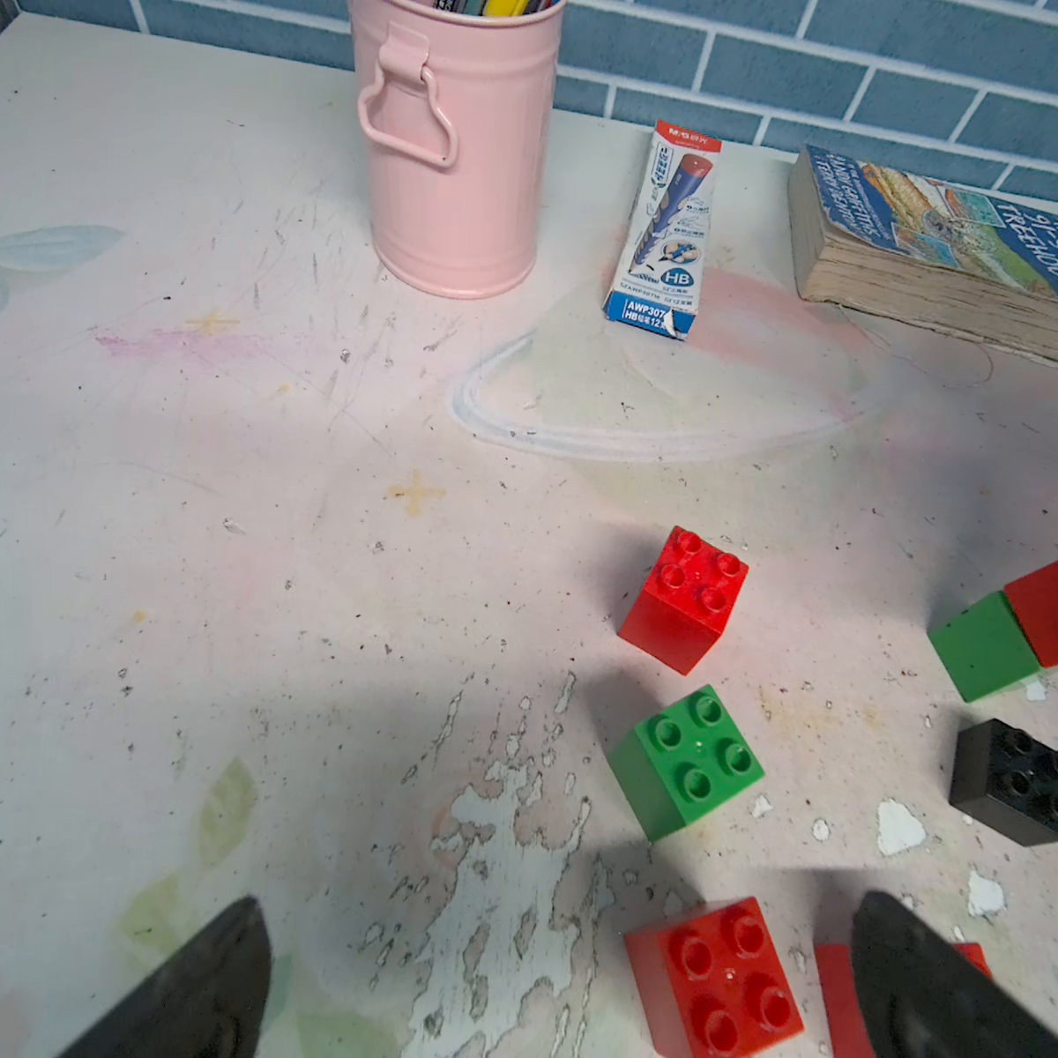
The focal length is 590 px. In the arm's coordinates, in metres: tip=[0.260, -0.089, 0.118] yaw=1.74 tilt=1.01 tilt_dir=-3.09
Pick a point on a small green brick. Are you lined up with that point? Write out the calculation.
Small green brick: pixel (681, 762)
Going straight down, the gripper lands at: (495, 921)
Offset right in the image: about 0.052 m
Offset up in the image: about 0.040 m
Image right, in the arm's axes = (cos(yaw), sin(yaw)) = (cos(1.74), sin(1.74)) = (-0.168, 0.986)
Image up, in the arm's axes = (-sin(yaw), cos(yaw)) = (-0.986, -0.168)
Move = offset right * image right + offset up * image up = 0.052 * (-0.168, 0.986) + 0.040 * (-0.986, -0.168) = (-0.048, 0.045) m
Goal = tip + move = (0.260, -0.089) + (-0.048, 0.045) = (0.212, -0.044) m
Distance to move = sqrt((-0.048)^2 + 0.045^2) = 0.066 m
Lined up (within 0.02 m)? 0.066 >= 0.02, so no
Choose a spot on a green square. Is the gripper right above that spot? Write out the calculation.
Green square: pixel (980, 644)
Going straight down, the gripper lands at: (495, 921)
Offset right in the image: about 0.191 m
Offset up in the image: about 0.091 m
Image right, in the arm's axes = (cos(yaw), sin(yaw)) = (cos(1.74), sin(1.74)) = (-0.168, 0.986)
Image up, in the arm's axes = (-sin(yaw), cos(yaw)) = (-0.986, -0.168)
Move = offset right * image right + offset up * image up = 0.191 * (-0.168, 0.986) + 0.091 * (-0.986, -0.168) = (-0.122, 0.173) m
Goal = tip + move = (0.260, -0.089) + (-0.122, 0.173) = (0.138, 0.084) m
Distance to move = sqrt((-0.122)^2 + 0.173^2) = 0.212 m
Lined up (within 0.02 m)? 0.212 >= 0.02, so no
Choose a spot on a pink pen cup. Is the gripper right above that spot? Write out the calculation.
Pink pen cup: pixel (458, 75)
Going straight down, the gripper lands at: (495, 921)
Offset right in the image: about -0.038 m
Offset up in the image: about 0.280 m
Image right, in the arm's axes = (cos(yaw), sin(yaw)) = (cos(1.74), sin(1.74)) = (-0.168, 0.986)
Image up, in the arm's axes = (-sin(yaw), cos(yaw)) = (-0.986, -0.168)
Move = offset right * image right + offset up * image up = -0.038 * (-0.168, 0.986) + 0.280 * (-0.986, -0.168) = (-0.270, -0.085) m
Goal = tip + move = (0.260, -0.089) + (-0.270, -0.085) = (-0.010, -0.174) m
Distance to move = sqrt((-0.270)^2 + (-0.085)^2) = 0.283 m
Lined up (within 0.02 m)? 0.283 >= 0.02, so no
